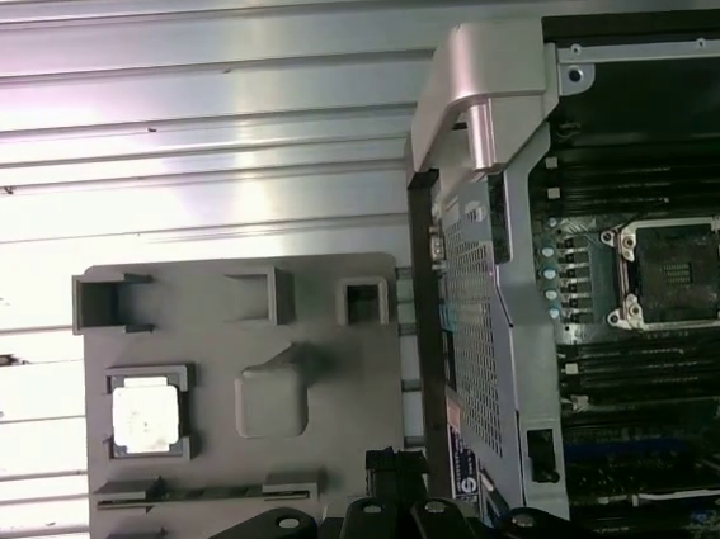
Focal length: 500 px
What's the depth to the spot at [469, 47]? Use a full sentence.
In this image, the depth of the spot at [469, 47] is roughly 195 millimeters.
What's the distance to the cpu located at [145, 416] from the camera position? Use a full sentence.
The cpu located at [145, 416] has a depth from the camera of 329 millimeters.
What's the distance from my viewpoint to the spot at [348, 481]? Use a full sentence.
The z-distance from the camera to the spot at [348, 481] is 343 millimeters.
Tell me how far into the scene the spot at [0, 472] sits, measured from the camera. Use a full sentence.
The picture puts the spot at [0, 472] at a depth of 347 millimeters.
Tell me the distance between the camera and the spot at [111, 292]. Use a full sentence.
As far as I can tell, the spot at [111, 292] is 341 millimeters from the camera.
